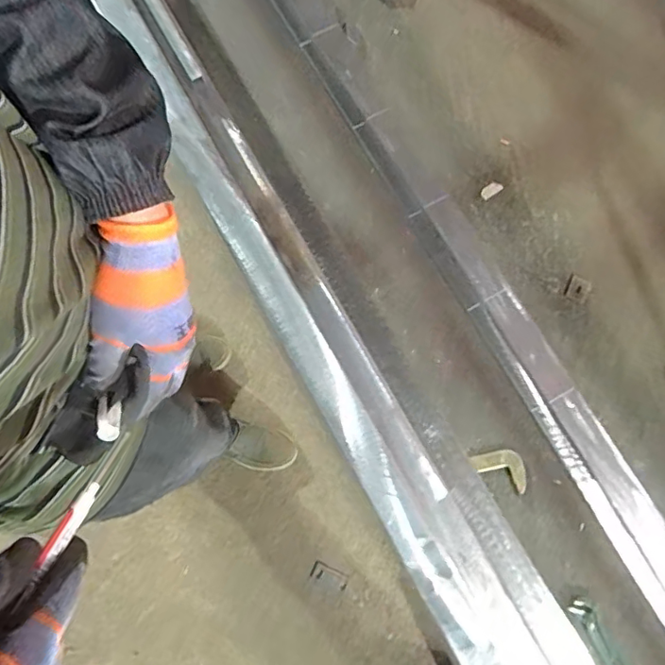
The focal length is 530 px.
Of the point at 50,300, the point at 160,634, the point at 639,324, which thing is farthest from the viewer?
the point at 639,324

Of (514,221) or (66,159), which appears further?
(514,221)

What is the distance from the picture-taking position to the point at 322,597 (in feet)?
3.980

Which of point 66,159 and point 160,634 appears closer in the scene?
point 66,159

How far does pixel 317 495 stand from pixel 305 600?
0.234m

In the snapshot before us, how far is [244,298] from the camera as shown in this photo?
1341mm

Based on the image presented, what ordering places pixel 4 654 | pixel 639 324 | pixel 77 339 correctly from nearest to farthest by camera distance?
pixel 4 654, pixel 77 339, pixel 639 324

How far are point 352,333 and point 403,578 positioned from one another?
83.3cm

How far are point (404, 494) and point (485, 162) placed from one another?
1.153 meters

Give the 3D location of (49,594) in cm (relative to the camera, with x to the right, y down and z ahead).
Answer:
(-15.7, 14.6, 29.6)

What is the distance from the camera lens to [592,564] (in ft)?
4.023

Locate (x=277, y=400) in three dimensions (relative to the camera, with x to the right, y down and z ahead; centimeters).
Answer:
(-13.4, 16.7, 129.7)

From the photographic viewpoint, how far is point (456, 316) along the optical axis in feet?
4.434

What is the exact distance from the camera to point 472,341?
134.1 centimetres

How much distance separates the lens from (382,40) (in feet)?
4.838

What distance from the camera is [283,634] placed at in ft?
3.953

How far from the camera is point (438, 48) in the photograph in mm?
1470

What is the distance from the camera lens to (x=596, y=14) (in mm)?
1438

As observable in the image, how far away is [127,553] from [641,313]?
53.44 inches

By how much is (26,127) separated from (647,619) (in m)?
1.442

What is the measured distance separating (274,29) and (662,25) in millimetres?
1024

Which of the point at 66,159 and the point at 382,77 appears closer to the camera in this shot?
the point at 66,159

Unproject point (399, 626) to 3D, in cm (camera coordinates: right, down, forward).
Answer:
(14.8, 65.2, 118.3)
